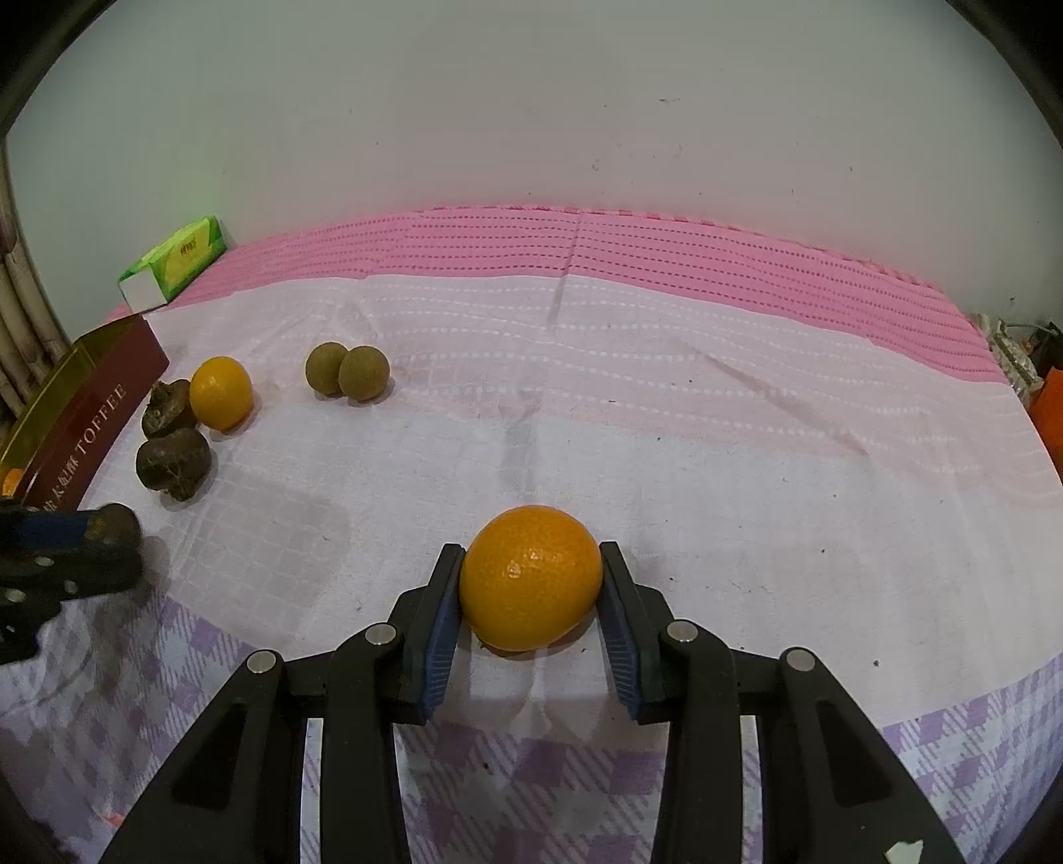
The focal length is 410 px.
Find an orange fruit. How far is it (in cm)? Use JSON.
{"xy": [529, 580], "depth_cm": 9.3}
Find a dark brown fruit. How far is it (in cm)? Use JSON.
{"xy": [179, 472], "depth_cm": 13.1}
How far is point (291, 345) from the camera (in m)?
0.214
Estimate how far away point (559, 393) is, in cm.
17.5
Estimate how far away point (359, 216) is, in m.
0.361
